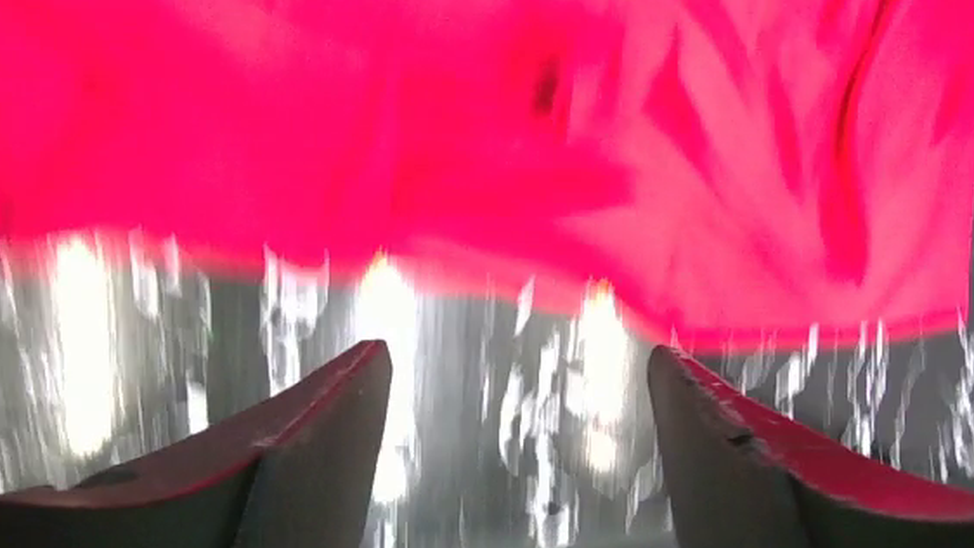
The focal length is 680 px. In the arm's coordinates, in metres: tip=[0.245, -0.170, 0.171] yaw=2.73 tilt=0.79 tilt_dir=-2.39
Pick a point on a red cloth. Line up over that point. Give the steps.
Red cloth: at (430, 73)
Where the gripper would land: (388, 269)
Error right in the picture ≈ 0.013 m
Error up in the picture ≈ 0.081 m
Picture right, in the arm's axes = (cos(yaw), sin(yaw)) = (cos(2.73), sin(2.73)) = (-0.916, 0.400)
Picture up, in the arm's axes = (-sin(yaw), cos(yaw)) = (-0.400, -0.916)
Move = error right · picture right + error up · picture up = 0.013 · (-0.916, 0.400) + 0.081 · (-0.400, -0.916) = (-0.044, -0.069) m
Goal = tip + move = (0.245, -0.170) + (-0.044, -0.069) = (0.201, -0.239) m
Distance to move = √((-0.044)² + (-0.069)²) = 0.082 m
Lined up before the move (within 0.02 m)? 0.082 ≥ 0.02, so no
